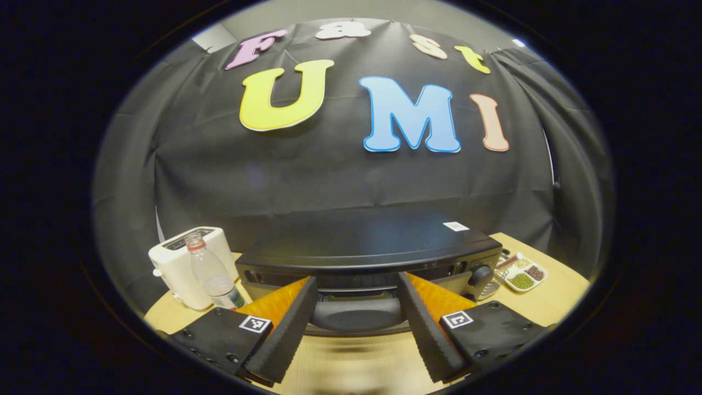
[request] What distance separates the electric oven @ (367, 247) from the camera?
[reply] Somewhere near 8.0 inches.
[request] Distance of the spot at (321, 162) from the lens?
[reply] The depth is 19.6 inches.
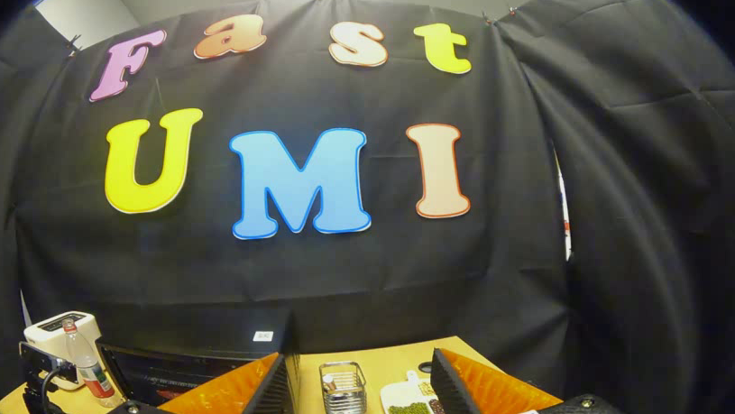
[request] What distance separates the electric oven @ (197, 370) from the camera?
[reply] Somewhere near 11.1 inches.
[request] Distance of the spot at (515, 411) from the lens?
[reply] The depth is 2.7 inches.
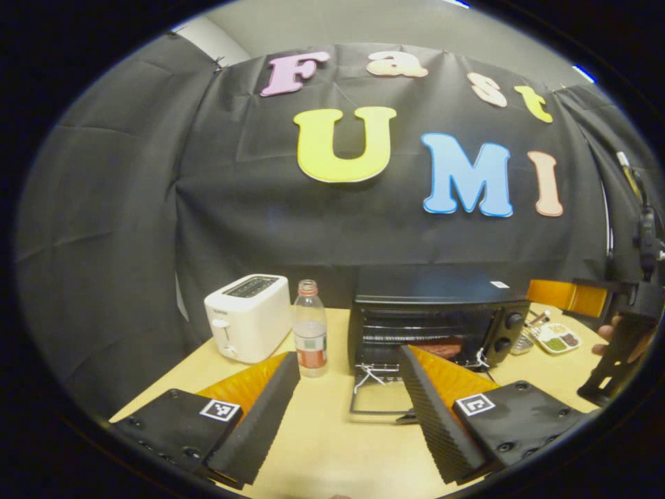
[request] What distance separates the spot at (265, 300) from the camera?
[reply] Somewhere near 18.2 inches.
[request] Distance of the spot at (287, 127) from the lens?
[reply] The depth is 26.6 inches.
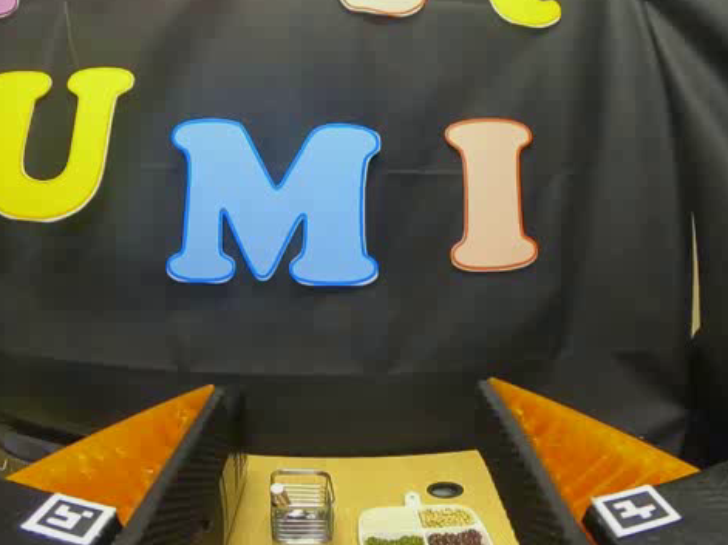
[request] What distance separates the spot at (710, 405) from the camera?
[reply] Somewhere near 28.8 inches.
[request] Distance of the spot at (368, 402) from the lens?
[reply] The depth is 30.4 inches.
